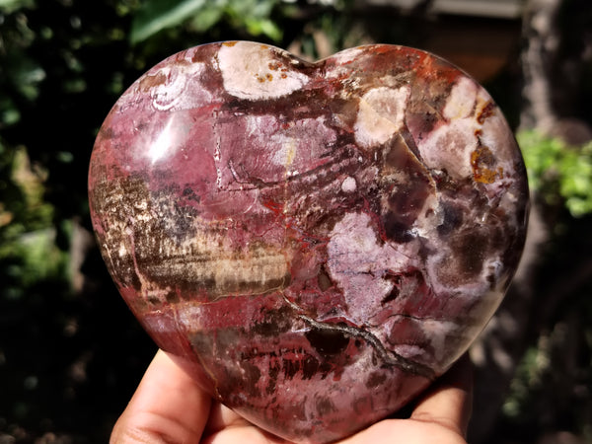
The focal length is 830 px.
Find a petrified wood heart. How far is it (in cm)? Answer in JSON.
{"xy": [308, 225], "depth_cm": 21.8}
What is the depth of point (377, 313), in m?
0.221
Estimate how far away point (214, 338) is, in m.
0.224
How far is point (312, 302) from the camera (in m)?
0.221
